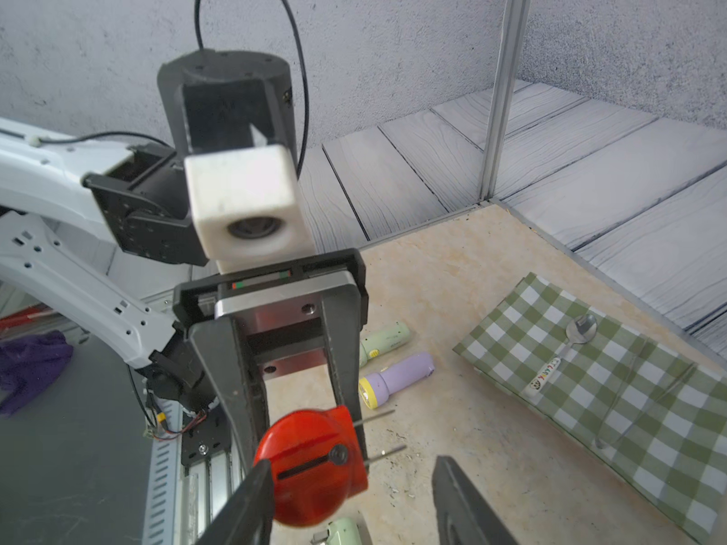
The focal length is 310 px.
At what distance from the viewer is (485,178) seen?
80.4cm

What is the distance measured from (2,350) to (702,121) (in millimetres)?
1164

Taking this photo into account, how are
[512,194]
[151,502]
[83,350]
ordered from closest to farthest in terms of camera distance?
[151,502], [83,350], [512,194]

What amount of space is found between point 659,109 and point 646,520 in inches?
20.48

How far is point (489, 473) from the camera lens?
0.378 m

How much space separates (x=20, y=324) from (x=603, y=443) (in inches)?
44.54

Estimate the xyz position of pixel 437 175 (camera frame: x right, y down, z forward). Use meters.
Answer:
(0.179, -0.218, 0.762)

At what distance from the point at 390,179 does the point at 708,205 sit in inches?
20.42

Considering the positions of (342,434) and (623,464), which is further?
(623,464)

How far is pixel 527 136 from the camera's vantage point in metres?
0.697

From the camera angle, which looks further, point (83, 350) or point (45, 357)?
point (83, 350)

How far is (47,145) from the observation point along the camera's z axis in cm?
22.6

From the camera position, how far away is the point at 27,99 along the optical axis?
444mm

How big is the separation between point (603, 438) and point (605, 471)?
36mm

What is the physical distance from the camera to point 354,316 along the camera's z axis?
0.151m

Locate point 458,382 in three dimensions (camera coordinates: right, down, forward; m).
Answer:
(0.145, 0.160, 0.467)

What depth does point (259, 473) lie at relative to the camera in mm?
82

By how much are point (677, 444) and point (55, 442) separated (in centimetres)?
90.0

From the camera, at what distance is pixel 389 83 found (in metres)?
0.614

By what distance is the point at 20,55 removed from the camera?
420mm

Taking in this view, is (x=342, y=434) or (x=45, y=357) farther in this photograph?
(x=45, y=357)

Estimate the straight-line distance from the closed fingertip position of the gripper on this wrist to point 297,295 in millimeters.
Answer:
82

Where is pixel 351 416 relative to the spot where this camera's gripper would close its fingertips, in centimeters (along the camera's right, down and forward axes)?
(-0.4, 0.5, 4.2)

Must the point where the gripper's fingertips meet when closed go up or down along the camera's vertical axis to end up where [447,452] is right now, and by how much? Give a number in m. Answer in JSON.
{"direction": "down", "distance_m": 0.170}

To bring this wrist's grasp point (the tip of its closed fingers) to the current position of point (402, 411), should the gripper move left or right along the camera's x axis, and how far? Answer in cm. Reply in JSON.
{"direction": "right", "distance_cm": 5.9}

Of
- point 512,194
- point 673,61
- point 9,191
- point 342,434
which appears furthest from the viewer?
point 512,194

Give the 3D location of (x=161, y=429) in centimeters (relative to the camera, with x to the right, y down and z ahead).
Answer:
(-31.9, 23.2, 46.3)
